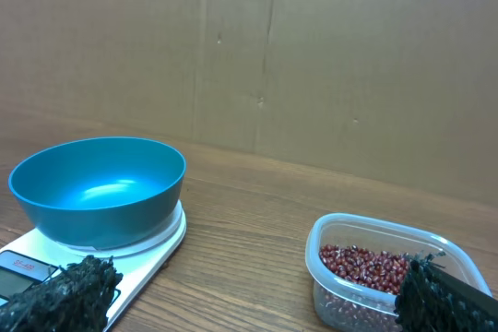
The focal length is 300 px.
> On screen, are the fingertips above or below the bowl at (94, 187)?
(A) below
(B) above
A
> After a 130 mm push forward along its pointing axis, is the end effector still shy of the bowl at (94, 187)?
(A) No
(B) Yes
B
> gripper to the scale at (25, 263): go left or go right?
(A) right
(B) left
B
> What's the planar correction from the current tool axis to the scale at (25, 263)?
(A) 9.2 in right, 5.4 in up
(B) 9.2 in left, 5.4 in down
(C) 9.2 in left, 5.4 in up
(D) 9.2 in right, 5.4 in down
B
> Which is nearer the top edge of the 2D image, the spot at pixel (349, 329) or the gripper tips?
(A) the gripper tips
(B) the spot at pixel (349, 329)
A
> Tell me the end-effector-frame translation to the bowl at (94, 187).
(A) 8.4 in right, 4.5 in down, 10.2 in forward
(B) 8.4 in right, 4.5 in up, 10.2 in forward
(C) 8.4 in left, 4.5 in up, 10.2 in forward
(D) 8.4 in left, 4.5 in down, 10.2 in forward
D
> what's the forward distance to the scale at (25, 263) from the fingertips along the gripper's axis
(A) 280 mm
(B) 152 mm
B
